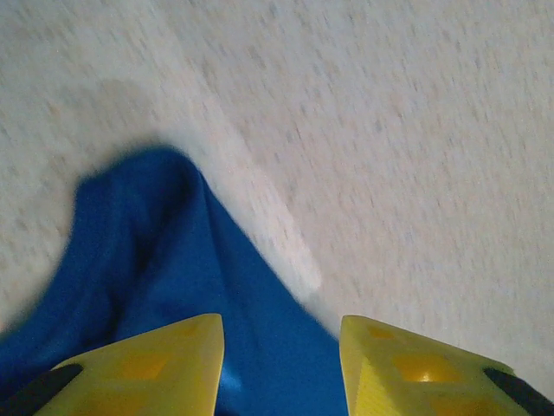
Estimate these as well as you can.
Operator: Is point <80, 137> further away from the camera than point <400, 34>?
Robot: nope
Operator: Length of the straight line joining point <400, 34> and point <354, 323>?
Robot: They're about 21.1 centimetres apart.
Operator: Which of point <354, 323> or point <153, 203> is the shorter distance from the camera?
Robot: Going with point <354, 323>.
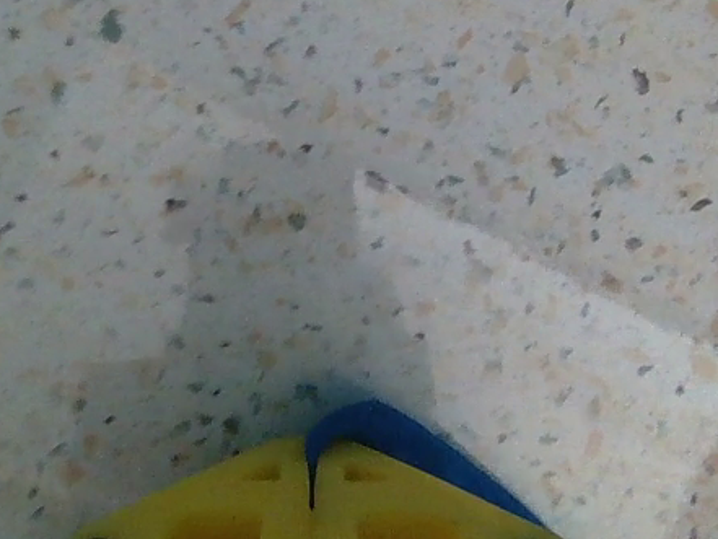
Operator: Length of the straight line joining point <67, 219> and point <709, 474>?
Robot: They're about 10.8 centimetres apart.
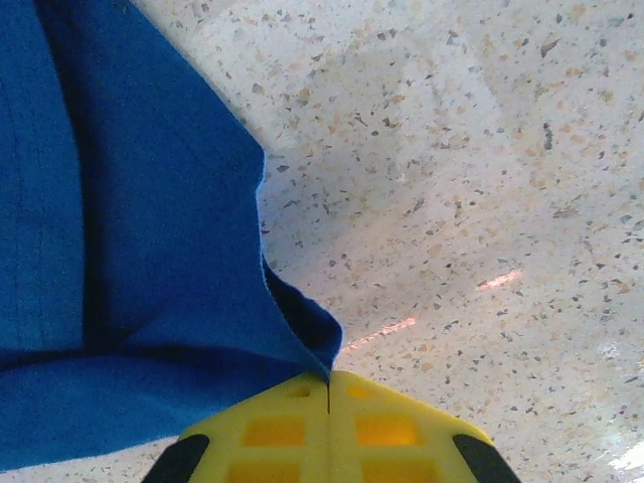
Operator: Length of the straight line joining point <504, 166> and point <347, 331>?
Robot: They're about 7.7 centimetres apart.
